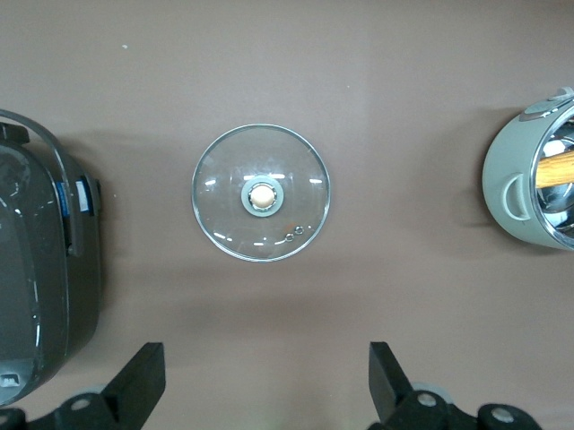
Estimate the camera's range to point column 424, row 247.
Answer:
0.64 metres
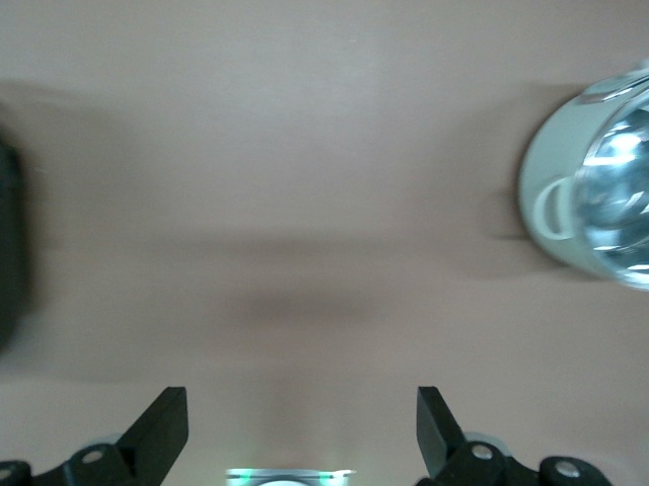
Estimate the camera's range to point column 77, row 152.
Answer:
0.51 metres
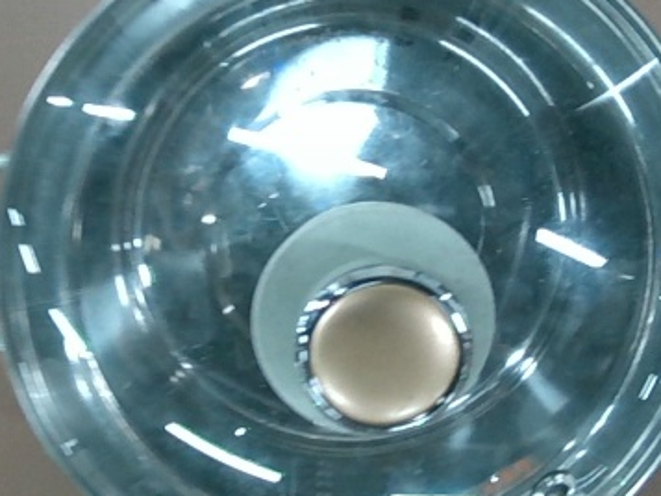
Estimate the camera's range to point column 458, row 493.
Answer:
0.28 metres
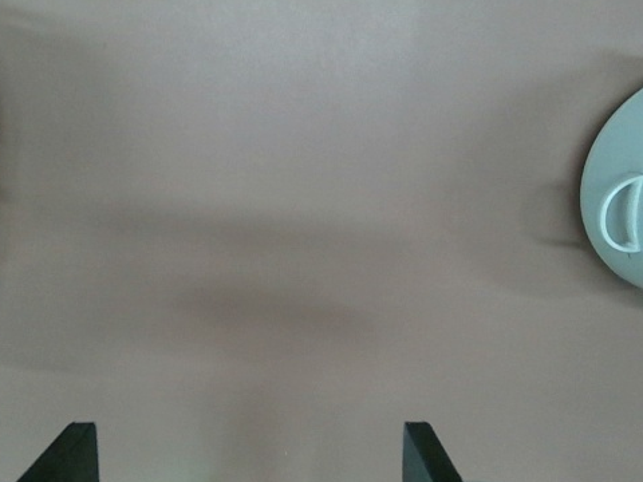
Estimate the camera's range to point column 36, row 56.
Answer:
0.53 metres
